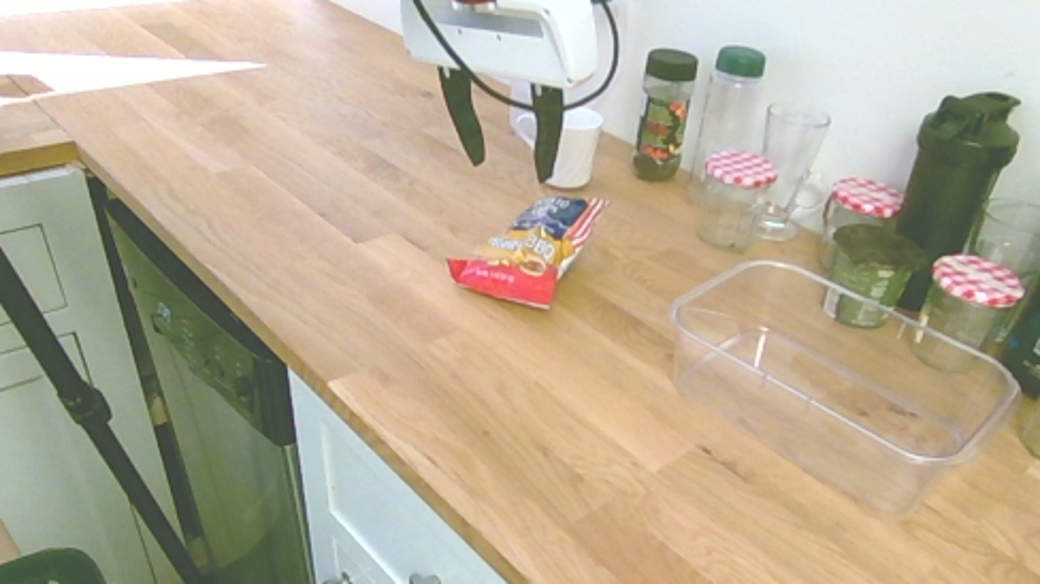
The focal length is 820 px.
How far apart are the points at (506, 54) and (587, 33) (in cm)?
7.6
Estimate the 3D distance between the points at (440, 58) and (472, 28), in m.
0.056
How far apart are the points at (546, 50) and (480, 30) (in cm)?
7.2
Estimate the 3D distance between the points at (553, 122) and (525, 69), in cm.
5.6
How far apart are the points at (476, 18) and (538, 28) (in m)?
0.067
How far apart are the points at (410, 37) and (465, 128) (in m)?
0.094
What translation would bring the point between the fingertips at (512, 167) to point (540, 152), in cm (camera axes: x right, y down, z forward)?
2.9, 0.0, -4.9
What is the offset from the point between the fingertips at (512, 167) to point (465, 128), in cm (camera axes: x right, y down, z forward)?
-4.5, -3.5, -0.7
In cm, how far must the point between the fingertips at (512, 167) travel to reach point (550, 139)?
6.7
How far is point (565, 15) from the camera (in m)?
0.646
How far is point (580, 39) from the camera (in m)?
0.663
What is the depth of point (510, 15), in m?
0.680
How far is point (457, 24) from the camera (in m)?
0.717
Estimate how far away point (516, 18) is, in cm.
67.7
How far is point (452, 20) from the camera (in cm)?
72.1
